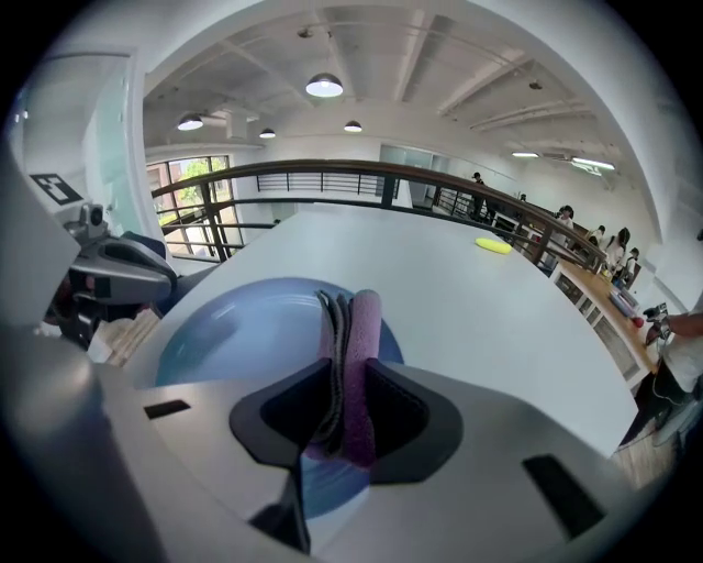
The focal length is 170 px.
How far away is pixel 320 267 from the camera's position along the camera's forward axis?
32.3 cm

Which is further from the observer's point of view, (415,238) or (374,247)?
(415,238)

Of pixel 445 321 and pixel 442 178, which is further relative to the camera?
pixel 442 178

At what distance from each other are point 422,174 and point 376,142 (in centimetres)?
606.0

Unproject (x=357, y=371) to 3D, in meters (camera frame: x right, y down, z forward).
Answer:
(0.004, 0.059, 0.098)

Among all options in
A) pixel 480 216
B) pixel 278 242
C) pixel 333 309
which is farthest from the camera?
pixel 480 216

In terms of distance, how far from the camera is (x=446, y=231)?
0.632 meters

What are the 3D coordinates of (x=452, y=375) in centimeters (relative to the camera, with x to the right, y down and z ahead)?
(11.9, 11.4, 16.2)

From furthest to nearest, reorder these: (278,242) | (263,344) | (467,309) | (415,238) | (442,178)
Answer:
(442,178)
(415,238)
(278,242)
(467,309)
(263,344)

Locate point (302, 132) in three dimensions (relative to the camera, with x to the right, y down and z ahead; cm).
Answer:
(-175.9, -525.7, 467.2)

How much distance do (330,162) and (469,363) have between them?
1009 millimetres

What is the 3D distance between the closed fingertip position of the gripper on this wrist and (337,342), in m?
0.010

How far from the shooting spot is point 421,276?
0.328 metres

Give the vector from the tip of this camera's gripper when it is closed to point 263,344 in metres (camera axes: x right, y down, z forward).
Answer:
(-0.100, 0.026, 0.072)

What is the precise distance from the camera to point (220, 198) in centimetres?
502.8

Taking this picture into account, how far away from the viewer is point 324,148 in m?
5.145

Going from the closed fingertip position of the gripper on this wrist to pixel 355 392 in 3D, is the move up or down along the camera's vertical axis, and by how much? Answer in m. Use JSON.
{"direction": "down", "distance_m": 0.019}

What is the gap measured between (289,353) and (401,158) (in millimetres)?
7609

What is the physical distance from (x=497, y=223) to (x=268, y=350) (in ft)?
16.098

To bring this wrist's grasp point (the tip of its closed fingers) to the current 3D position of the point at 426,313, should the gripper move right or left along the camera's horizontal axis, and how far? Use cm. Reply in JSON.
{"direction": "right", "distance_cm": 12.5}

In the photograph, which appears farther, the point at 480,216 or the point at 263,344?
the point at 480,216

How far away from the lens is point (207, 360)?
0.144 m

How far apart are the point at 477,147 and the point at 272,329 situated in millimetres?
7631

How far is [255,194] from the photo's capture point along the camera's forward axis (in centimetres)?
623.7

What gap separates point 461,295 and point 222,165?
7857 mm

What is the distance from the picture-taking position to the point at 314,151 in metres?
5.201

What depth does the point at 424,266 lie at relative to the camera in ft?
1.195
